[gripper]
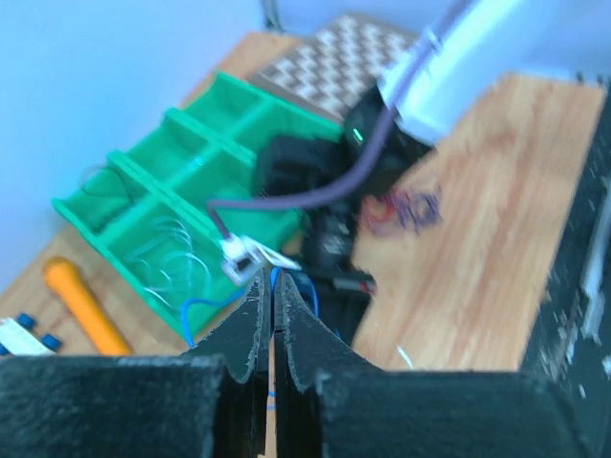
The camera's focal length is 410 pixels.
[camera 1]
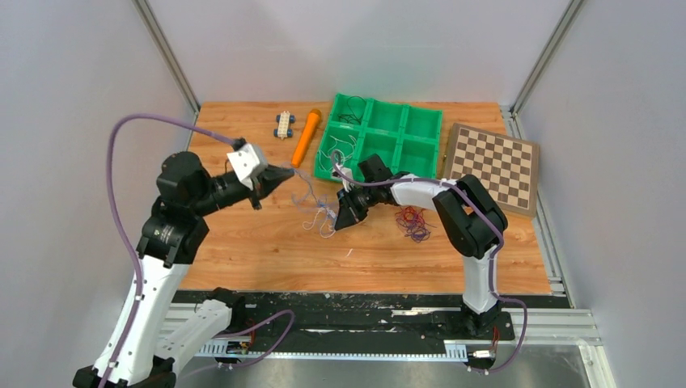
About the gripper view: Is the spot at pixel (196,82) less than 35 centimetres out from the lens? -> No.
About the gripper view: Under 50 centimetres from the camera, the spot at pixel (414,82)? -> Yes.
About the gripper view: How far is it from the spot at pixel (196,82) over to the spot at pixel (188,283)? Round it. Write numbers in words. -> Forty-eight centimetres.
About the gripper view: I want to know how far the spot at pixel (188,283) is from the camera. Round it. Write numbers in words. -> Fifty-eight centimetres.
